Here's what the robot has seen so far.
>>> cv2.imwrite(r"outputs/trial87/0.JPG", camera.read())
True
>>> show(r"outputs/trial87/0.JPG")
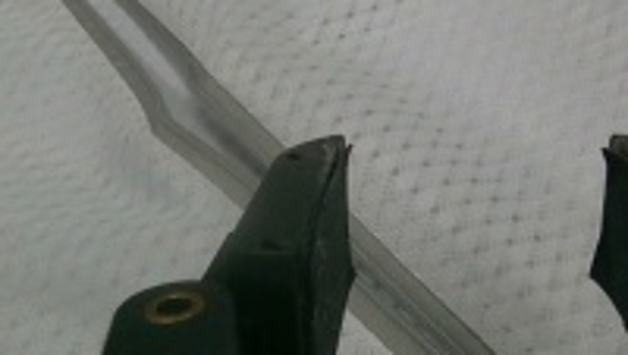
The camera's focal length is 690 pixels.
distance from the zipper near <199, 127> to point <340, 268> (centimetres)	11.0
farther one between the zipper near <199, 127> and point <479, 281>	zipper near <199, 127>
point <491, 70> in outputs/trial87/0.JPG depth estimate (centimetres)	17.9
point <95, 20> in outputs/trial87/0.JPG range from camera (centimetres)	23.3
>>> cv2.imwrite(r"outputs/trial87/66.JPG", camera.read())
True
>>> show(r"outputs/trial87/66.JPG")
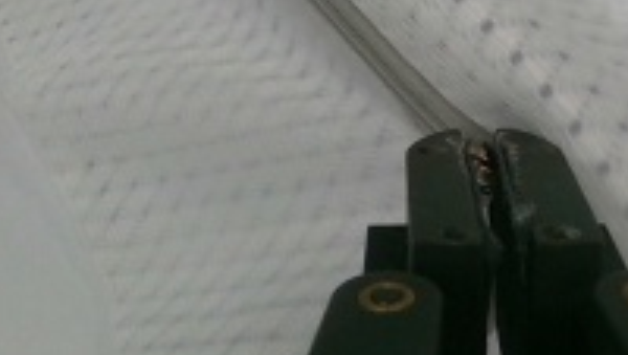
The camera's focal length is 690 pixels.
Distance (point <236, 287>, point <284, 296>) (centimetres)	1.0
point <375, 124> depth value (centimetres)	12.7
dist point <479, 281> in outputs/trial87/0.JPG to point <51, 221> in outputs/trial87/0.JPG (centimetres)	11.6
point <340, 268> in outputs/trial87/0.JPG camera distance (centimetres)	9.6
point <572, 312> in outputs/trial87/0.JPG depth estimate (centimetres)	14.2
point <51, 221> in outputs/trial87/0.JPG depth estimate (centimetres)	19.8
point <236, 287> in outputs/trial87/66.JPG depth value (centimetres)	13.0
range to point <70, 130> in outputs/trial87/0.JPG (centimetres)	21.5
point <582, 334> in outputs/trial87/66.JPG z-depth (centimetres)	7.2
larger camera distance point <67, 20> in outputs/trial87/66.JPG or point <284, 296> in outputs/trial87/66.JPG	point <67, 20> in outputs/trial87/66.JPG
